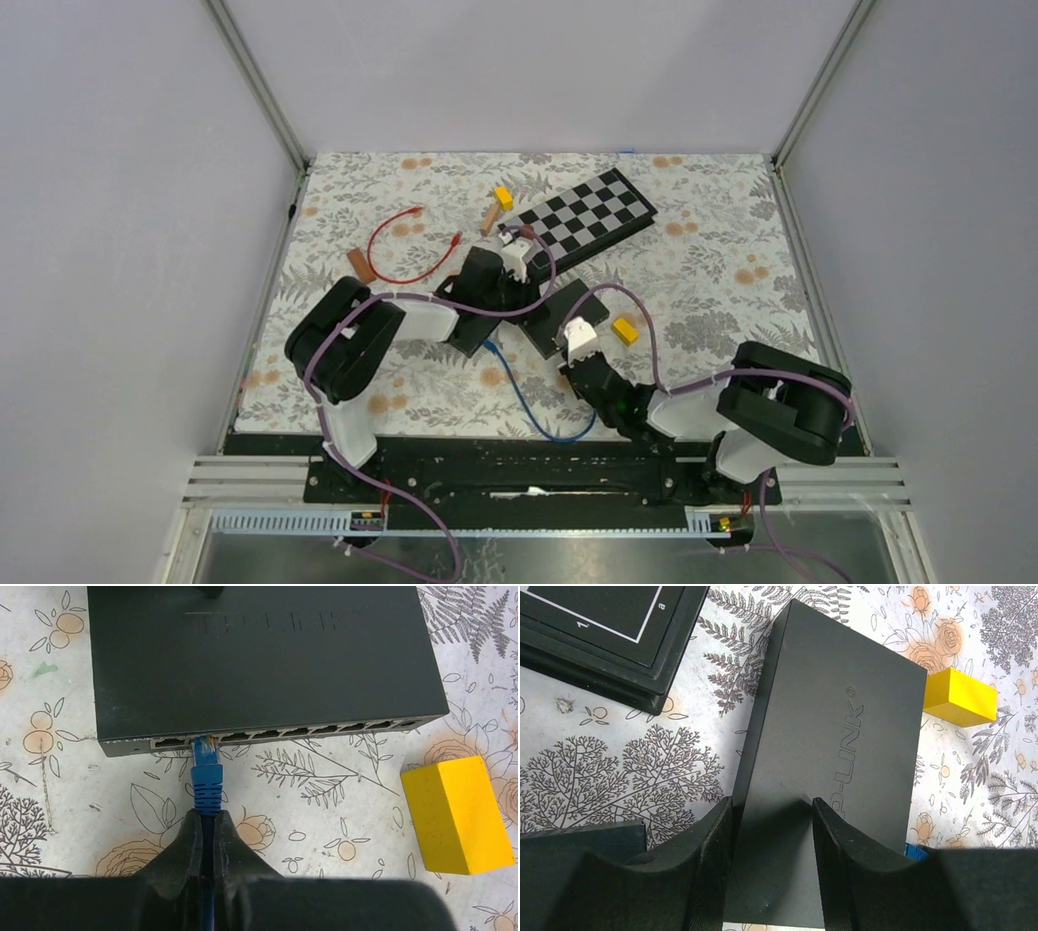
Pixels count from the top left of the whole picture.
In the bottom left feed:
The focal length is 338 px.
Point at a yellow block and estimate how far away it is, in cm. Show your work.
Location: (457, 812)
Opposite edges: (442, 761), (473, 874)
Apparent span = √((473 − 442)² + (874 − 761)²) = 117 px
Real span ≈ 5.0 cm
Distance from the camera = focal length × real span ÷ apparent span = 338 × 5.0 ÷ 117 = 14.4 cm
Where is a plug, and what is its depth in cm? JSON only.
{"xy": [205, 765], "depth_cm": 13.7}
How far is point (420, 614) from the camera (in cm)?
16.2
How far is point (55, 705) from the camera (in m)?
0.153
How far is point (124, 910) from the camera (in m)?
0.032
